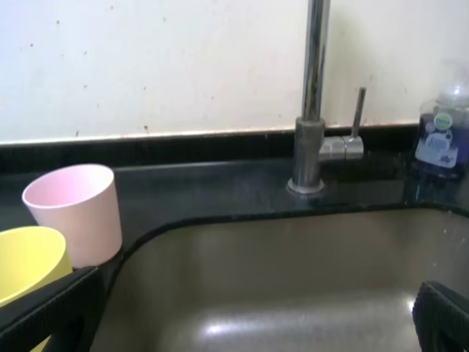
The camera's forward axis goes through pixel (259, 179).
How would the fingertips need to move, in mm along the camera axes x right, y down, z forward, to reach the faucet? Give x, y, z.

[72, -72, 317]

